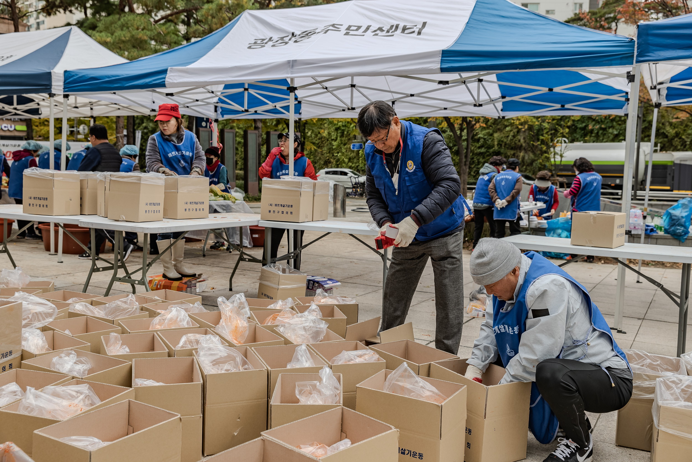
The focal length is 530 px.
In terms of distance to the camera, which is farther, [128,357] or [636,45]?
[636,45]

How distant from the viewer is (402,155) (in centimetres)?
327

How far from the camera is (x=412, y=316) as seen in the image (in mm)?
5281

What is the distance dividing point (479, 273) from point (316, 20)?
183 inches

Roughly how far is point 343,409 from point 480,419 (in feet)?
2.17

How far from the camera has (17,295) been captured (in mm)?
3160

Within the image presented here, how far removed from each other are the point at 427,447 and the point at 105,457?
3.89 ft

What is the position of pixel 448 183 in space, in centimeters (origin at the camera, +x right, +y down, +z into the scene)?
(62, -29, 316)

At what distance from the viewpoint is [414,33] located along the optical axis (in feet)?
16.6

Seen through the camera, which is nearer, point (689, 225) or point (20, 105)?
point (689, 225)

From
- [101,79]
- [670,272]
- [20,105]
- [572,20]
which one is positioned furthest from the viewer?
[572,20]

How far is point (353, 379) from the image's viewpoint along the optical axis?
8.13 feet

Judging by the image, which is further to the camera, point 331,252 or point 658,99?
point 331,252

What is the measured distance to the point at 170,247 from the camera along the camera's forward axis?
16.6 feet

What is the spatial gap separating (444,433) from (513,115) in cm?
697

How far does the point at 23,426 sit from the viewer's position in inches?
72.6

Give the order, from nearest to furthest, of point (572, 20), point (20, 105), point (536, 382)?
1. point (536, 382)
2. point (20, 105)
3. point (572, 20)

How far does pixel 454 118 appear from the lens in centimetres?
1838

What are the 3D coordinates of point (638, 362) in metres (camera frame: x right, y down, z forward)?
(1.60, 0.72, 2.88)

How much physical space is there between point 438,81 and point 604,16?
23795 millimetres

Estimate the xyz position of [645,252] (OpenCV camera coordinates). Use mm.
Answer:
(2261, 159, 3992)

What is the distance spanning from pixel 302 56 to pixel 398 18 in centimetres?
119

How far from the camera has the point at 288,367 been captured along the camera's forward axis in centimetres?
250
